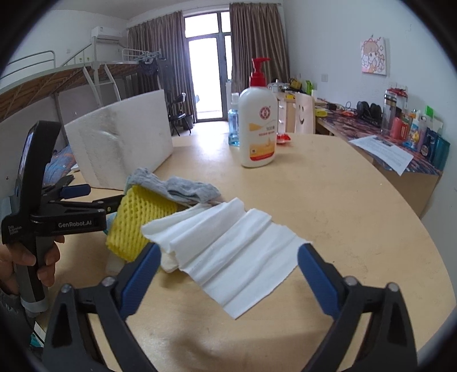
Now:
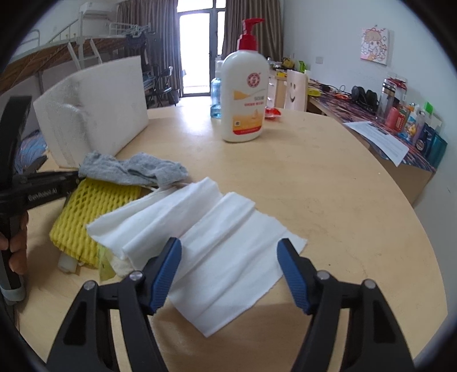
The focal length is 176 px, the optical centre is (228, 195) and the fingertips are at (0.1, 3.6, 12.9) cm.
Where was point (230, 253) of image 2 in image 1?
[253, 254]
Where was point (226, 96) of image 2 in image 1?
[243, 128]
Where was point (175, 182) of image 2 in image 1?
[211, 200]
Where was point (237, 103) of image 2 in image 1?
[252, 134]
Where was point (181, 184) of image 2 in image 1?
[215, 203]
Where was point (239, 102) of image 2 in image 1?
[254, 132]
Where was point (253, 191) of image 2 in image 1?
[270, 207]
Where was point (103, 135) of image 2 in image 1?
[136, 160]
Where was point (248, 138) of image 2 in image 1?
[263, 163]
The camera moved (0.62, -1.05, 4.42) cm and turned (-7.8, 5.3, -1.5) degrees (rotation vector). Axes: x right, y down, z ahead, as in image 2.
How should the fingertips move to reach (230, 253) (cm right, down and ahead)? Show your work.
Same point in image 1: (253, 254)
Lens distortion: small
Corrected for the turn = (253, 254) rotated by (7.8, -5.3, 1.5) degrees = (235, 228)
Disparity in y = 228 - 253 = -25 px
Pixels from centre = 228 - 195 = 33 px
Depth = (focal length * move down - pixels from centre * move ahead) / disparity = (176 * (-1.05) - 33 * 4.42) / (-25) = (-184.8 - 145.86) / (-25) = -330.66 / (-25) = 13.2 cm
Right of the camera ≈ 0.1 cm
Down from the camera ≈ 4.6 cm
From the fingertips = (right, down, depth) - fingertips = (0.1, 4.6, 13.2) - (0.1, 3.6, 12.9) = (0.0, 1.0, 0.3) cm
Between the fingers? yes
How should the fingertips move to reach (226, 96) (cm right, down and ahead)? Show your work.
Same point in image 1: (243, 128)
Lens distortion: too large to triangulate
Depth by eye ≈ 21.8 cm
Right of the camera ≈ -0.3 cm
Down from the camera ≈ -13.9 cm
From the fingertips = (right, down, depth) - fingertips = (-0.3, -13.9, 21.8) - (0.1, 3.6, 12.9) = (-0.4, -17.5, 8.9) cm
Between the fingers? no
